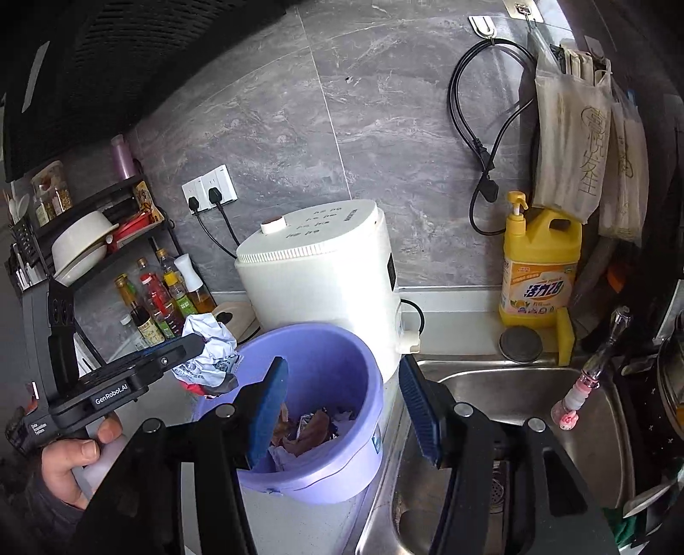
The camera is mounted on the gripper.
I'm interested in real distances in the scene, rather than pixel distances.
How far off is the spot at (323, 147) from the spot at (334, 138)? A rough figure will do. Approx. 27 millimetres.
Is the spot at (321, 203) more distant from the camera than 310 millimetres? Yes.
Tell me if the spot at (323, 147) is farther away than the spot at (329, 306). Yes.
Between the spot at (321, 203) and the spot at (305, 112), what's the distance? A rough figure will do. Approx. 182 millimetres.
